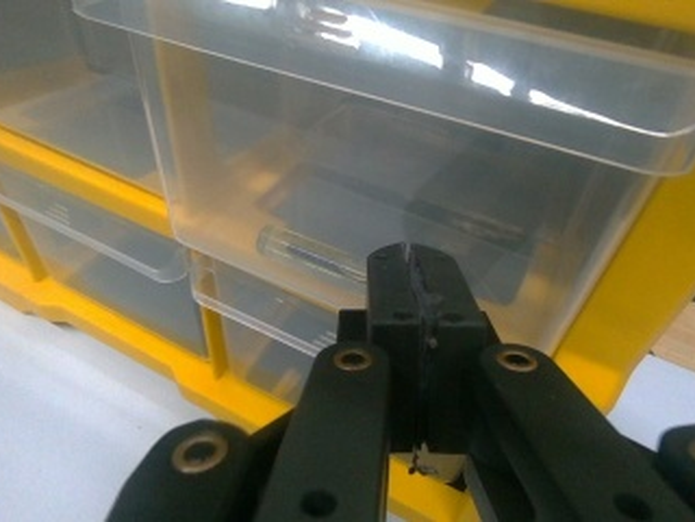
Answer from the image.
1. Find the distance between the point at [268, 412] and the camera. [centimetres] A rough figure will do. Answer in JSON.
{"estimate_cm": 21}
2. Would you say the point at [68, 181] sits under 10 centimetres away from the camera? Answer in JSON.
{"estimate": false}
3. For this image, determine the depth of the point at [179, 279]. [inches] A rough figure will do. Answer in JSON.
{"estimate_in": 7}
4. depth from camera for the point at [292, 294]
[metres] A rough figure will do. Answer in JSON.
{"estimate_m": 0.15}
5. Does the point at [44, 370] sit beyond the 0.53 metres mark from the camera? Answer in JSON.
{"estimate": false}
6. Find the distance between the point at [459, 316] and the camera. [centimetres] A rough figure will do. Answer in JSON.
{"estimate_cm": 8}
